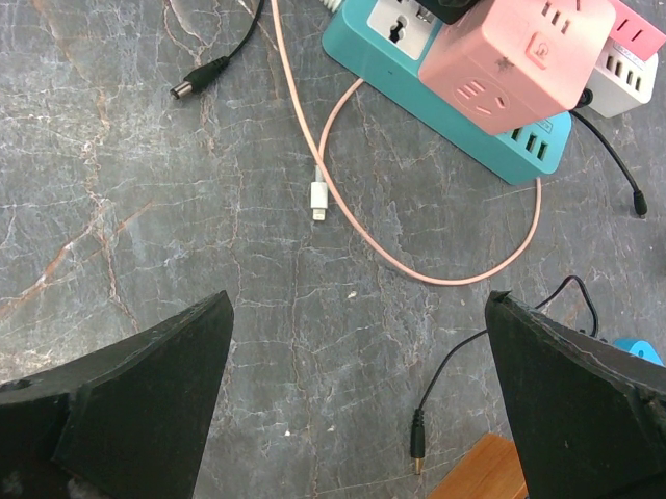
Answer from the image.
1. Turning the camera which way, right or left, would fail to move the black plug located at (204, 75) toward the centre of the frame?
right
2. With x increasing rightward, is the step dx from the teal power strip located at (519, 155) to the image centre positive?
no
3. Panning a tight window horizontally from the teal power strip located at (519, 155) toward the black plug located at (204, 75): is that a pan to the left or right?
left
